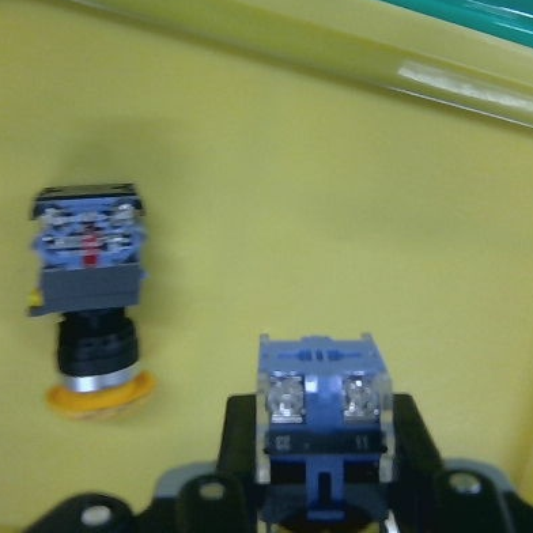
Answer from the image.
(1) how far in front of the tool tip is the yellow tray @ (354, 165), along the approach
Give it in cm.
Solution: 8.7 centimetres
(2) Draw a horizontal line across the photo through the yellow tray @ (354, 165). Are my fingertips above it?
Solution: no
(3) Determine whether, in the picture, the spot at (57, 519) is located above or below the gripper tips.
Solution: below
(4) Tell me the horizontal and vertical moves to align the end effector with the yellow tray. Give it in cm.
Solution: 1.8 centimetres right, 6.7 centimetres up
